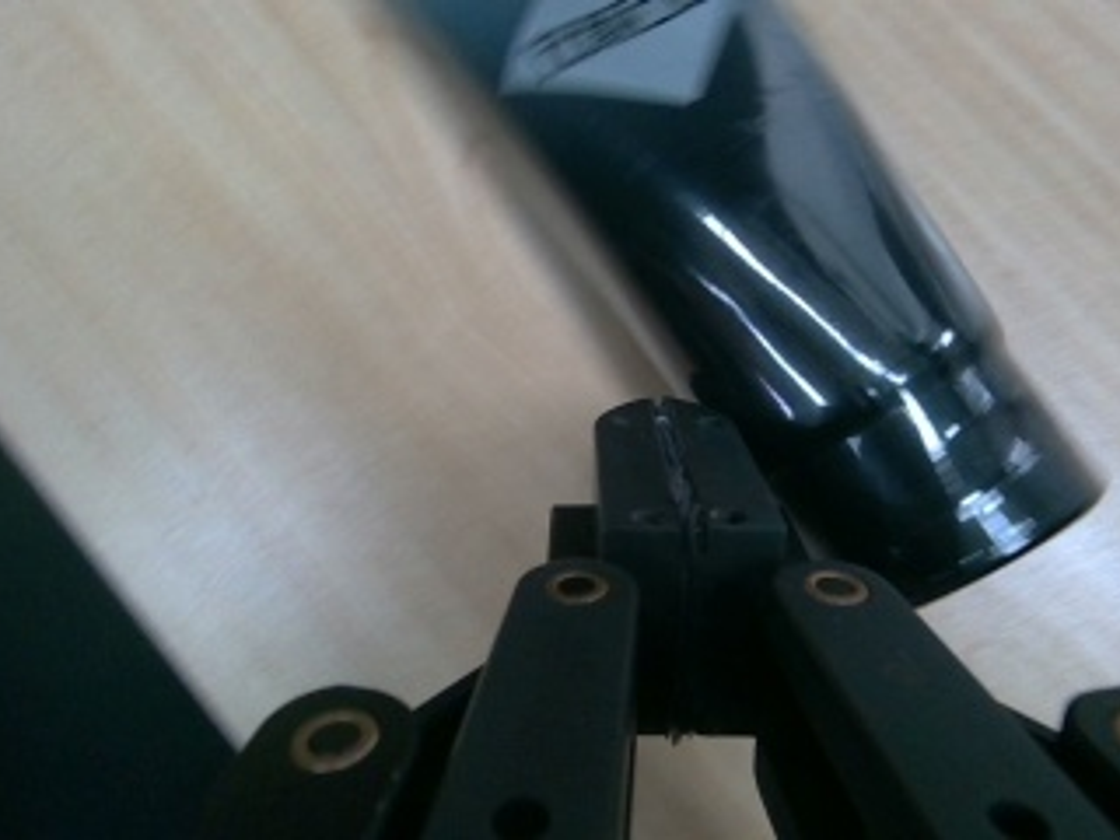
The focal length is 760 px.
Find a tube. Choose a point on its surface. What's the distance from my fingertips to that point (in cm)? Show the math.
Where the fingertips would meet: pixel (653, 463), depth: about 11.2 cm
Tube: pixel (684, 117), depth: about 10.5 cm
Forward = object depth - fingertip depth = 10.5 - 11.2 = -0.7 cm
Right of the fingertips: about 0.4 cm
Down from the fingertips: about -4.8 cm
Total distance = sqrt(forward^2 + right^2 + down^2) = sqrt((-0.7)^2 + 0.4^2 + (-4.8)^2) = 4.9 cm
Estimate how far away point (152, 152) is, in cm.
14.2
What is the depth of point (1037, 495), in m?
0.099
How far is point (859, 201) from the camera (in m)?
0.091
